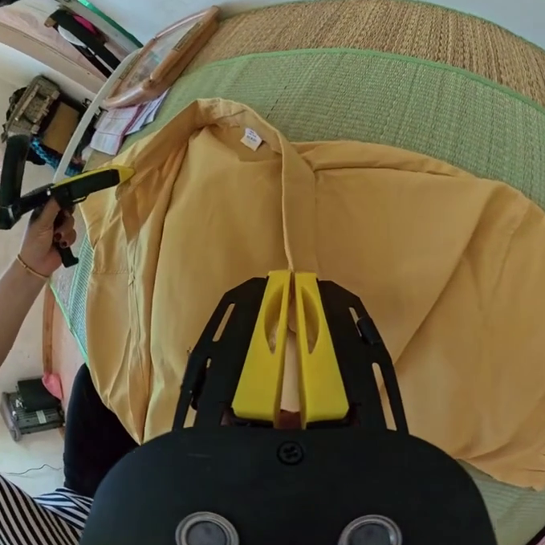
1. Out of the spot at column 398, row 320 and the spot at column 103, row 230, which is closer in?
spot at column 398, row 320
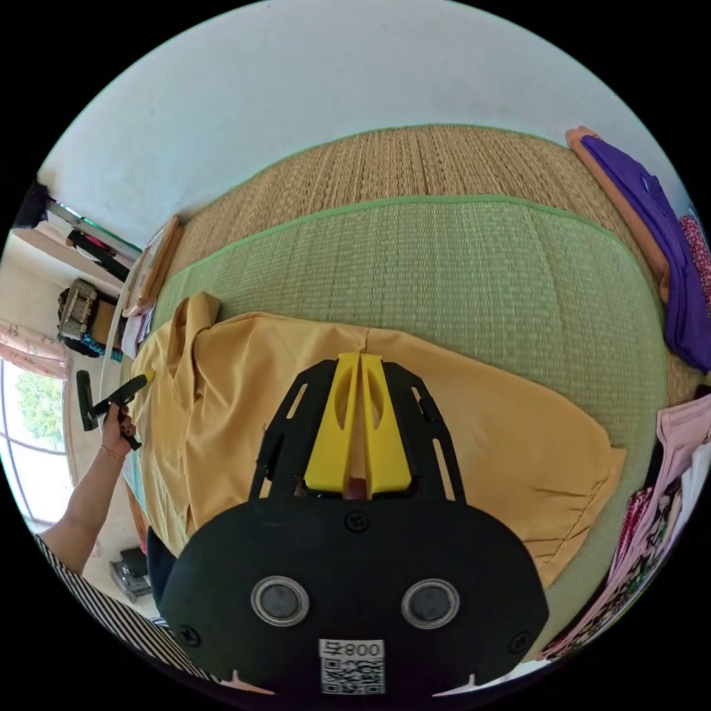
2. Out of the spot at column 401, row 461 and the spot at column 318, row 315, which is closer in?
spot at column 401, row 461
